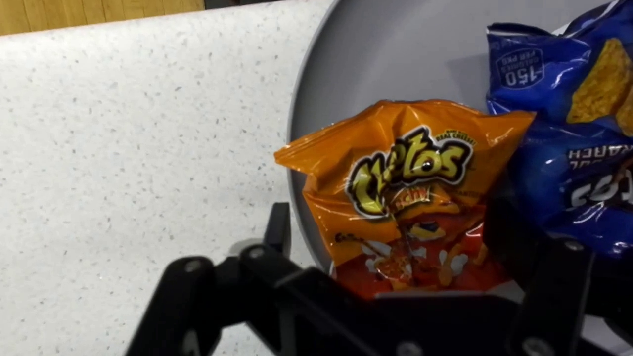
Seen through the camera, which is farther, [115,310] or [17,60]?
[115,310]

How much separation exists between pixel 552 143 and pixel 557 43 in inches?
1.72

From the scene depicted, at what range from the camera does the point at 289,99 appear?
208 millimetres

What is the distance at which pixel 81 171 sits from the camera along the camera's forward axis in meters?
0.225

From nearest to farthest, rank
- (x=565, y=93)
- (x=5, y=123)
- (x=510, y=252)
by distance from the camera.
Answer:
(x=510, y=252) → (x=565, y=93) → (x=5, y=123)

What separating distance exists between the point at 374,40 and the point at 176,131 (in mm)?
126

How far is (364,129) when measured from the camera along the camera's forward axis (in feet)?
0.561

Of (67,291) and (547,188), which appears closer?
(547,188)

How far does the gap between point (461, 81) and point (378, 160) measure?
0.071m

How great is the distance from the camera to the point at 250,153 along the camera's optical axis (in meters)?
0.216

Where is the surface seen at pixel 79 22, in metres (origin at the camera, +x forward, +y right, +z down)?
(1.064, -0.709, -0.448)

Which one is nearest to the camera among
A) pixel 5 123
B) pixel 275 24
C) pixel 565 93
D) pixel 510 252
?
pixel 510 252

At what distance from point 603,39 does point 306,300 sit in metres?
0.161

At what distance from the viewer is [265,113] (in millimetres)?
210

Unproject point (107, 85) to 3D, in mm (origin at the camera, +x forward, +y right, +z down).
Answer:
(212, -125, -52)

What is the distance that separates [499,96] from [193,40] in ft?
0.543

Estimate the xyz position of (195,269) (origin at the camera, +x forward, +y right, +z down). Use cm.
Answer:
(10.5, -3.6, 2.8)

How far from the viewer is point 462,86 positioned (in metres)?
0.198

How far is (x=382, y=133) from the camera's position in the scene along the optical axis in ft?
0.559

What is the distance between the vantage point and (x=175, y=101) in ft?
0.695

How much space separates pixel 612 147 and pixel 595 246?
48 mm

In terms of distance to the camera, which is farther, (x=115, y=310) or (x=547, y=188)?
(x=115, y=310)

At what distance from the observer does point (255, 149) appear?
0.707ft
